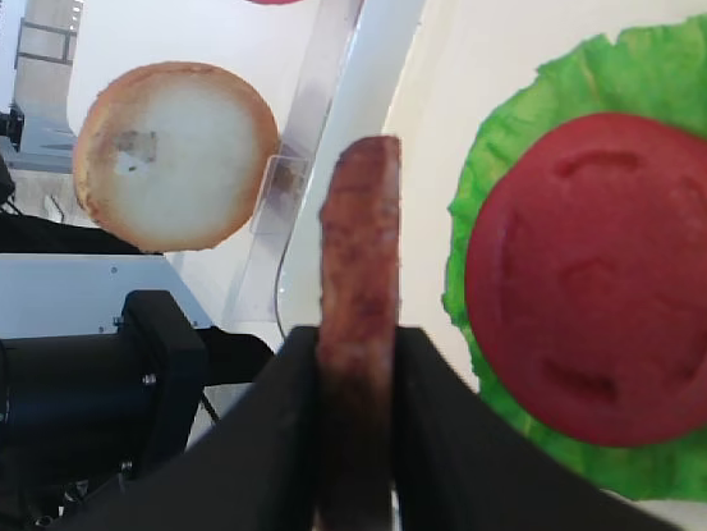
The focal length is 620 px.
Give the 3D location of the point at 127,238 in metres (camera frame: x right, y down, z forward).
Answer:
(-0.106, -0.013, 0.294)

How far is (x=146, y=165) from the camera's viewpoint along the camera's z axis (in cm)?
28.2

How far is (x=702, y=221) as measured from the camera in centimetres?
13.9

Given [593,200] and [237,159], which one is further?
[237,159]

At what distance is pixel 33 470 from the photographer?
0.408m

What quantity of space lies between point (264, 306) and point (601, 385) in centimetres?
21.8

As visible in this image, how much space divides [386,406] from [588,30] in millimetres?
149

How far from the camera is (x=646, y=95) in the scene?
158 millimetres

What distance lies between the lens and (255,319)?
355 mm

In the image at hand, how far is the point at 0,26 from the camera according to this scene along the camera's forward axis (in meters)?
2.671

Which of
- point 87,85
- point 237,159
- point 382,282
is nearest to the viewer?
point 382,282

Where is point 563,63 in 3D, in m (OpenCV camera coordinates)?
(0.059, -0.057, 0.174)

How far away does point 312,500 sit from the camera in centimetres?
10.5

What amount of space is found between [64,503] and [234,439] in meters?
0.462

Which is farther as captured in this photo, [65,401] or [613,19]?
[65,401]

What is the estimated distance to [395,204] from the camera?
0.342 feet

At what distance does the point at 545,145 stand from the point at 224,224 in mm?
190

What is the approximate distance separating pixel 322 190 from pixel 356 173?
6.73 inches

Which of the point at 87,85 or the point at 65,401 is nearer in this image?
the point at 65,401

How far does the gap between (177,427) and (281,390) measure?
0.376 metres

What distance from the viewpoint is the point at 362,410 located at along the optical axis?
0.101 m

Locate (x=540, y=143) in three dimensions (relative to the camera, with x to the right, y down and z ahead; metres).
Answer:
(0.052, -0.034, 0.172)

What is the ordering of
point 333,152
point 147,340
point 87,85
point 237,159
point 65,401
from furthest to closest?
point 87,85 > point 147,340 > point 65,401 > point 237,159 > point 333,152
